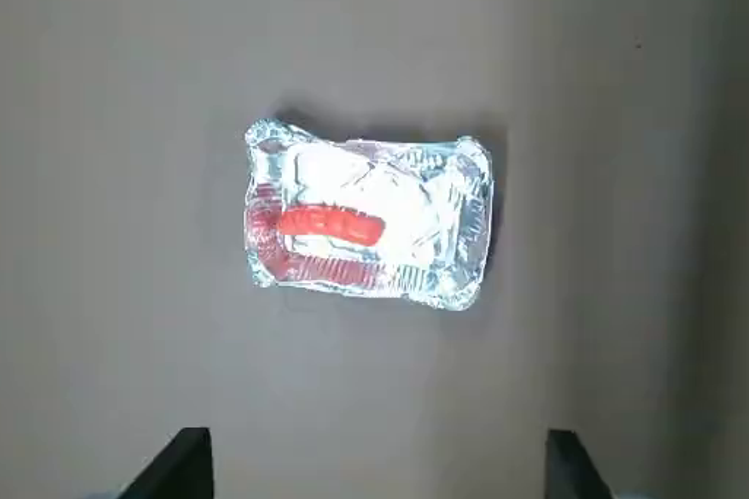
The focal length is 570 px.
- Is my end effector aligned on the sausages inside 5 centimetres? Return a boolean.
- False
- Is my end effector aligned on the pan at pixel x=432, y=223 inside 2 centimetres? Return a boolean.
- False
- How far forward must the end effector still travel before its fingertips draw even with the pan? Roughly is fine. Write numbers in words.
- Thirty-nine centimetres.
